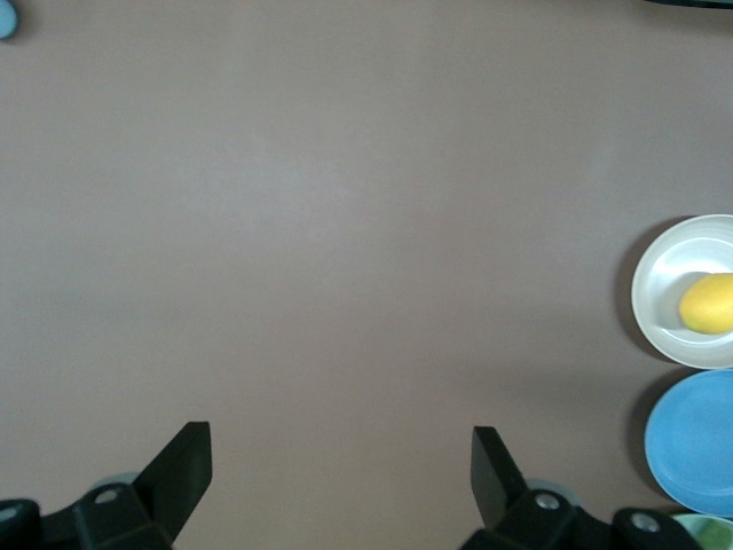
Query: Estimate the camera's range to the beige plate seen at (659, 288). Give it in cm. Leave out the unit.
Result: 57.6
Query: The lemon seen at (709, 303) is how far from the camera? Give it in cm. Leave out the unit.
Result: 51.8
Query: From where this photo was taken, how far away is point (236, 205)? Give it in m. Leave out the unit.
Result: 0.632
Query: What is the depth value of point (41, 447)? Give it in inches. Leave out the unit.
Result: 27.0
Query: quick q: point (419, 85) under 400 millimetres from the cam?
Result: nope
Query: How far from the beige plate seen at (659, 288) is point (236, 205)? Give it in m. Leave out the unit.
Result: 0.583
